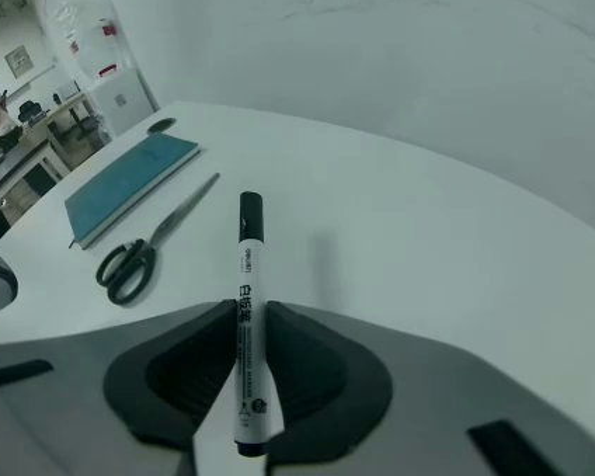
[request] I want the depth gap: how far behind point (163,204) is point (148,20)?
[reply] around 21.6cm
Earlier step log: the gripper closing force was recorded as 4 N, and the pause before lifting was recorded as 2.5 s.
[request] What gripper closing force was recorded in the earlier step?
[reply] 4 N
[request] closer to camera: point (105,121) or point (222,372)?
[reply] point (222,372)
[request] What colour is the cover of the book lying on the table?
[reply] The cover of the book is teal.
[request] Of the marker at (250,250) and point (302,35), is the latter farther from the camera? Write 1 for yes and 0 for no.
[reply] 1
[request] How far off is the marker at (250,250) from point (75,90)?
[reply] around 440.6cm
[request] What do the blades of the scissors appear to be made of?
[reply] Metal
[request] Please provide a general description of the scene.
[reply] A gripper with dark fingers is holding a whiteboard marker upright above a white table. A pair of scissors and a closed book lie on the table to the left. Part of a room with furniture is visible in the background.
